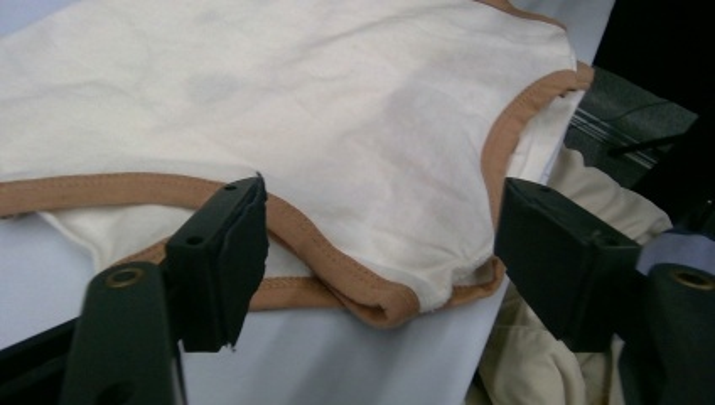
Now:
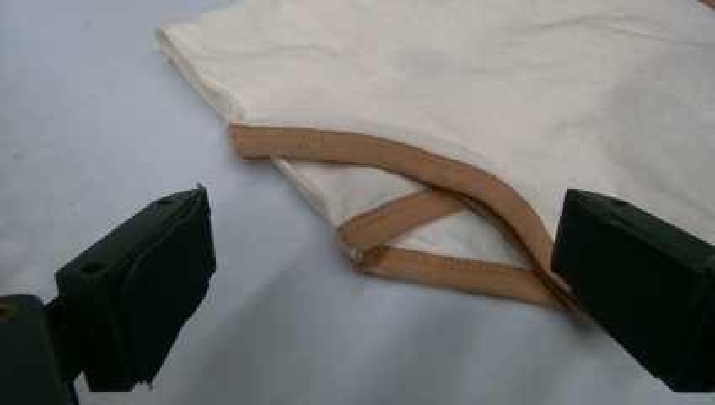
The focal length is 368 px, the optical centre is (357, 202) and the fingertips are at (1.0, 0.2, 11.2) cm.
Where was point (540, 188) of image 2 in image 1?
[317, 196]
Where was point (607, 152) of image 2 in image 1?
[383, 153]
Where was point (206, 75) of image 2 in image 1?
out of view
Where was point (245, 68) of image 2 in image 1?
[2, 116]
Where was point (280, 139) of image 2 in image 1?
[40, 191]
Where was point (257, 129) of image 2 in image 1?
[9, 184]
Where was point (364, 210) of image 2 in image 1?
[133, 252]
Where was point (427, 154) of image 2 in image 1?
[207, 183]
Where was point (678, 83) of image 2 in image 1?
[447, 81]
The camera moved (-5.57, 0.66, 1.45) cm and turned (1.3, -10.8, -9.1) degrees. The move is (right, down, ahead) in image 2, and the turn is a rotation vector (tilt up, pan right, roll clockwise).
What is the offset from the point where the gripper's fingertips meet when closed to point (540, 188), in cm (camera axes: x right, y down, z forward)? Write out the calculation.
In image 1: (317, 196)
Lens distortion: small
Corrected for the turn = (317, 196) rotated by (-1.3, 10.8, 9.1) degrees = (387, 204)
Shift in x = 387 − 540 = -153 px
Pixels from centre = 387 − 357 = 30 px
Depth = (focal length × move right − pixels from centre × move ahead) / shift = (368 × (-5.57) − 30 × 1.45) / (-153) = (-2049.76 − 43.5) / (-153) = -2093.26 / (-153) = 13.7 cm
Right of the camera = (x − centre x) × depth / focal length = (540 − 357) × 13.7 / 368 = 6.8 cm
Down from the camera = (y − centre y) × depth / focal length = (188 − 202) × 13.7 / 368 = -0.5 cm
Offset = (right, down, depth) − fingertips = (6.8, -0.5, 13.7) − (1.0, 0.2, 11.2) = (5.8, -0.7, 2.5) cm
Is that point where the fingertips would close? no
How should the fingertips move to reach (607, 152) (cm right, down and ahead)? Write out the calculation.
In image 1: (383, 153)
Lens distortion: small
Corrected for the turn = (383, 153) rotated by (-1.3, 10.8, 9.1) degrees = (461, 170)
Shift in x = 461 − 607 = -146 px
Pixels from centre = 461 − 357 = 104 px
Depth = (focal length × move right − pixels from centre × move ahead) / shift = (368 × (-5.57) − 104 × 1.45) / (-146) = (-2049.76 − 150.8) / (-146) = -2200.56 / (-146) = 15.1 cm
Right of the camera = (x − centre x) × depth / focal length = (607 − 357) × 15.1 / 368 = 10.3 cm
Down from the camera = (y − centre y) × depth / focal length = (152 − 202) × 15.1 / 368 = -2.1 cm
Offset = (right, down, depth) − fingertips = (10.3, -2.1, 15.1) − (1.0, 0.2, 11.2) = (9.3, -2.3, 3.9) cm
Is that point where the fingertips would close? no
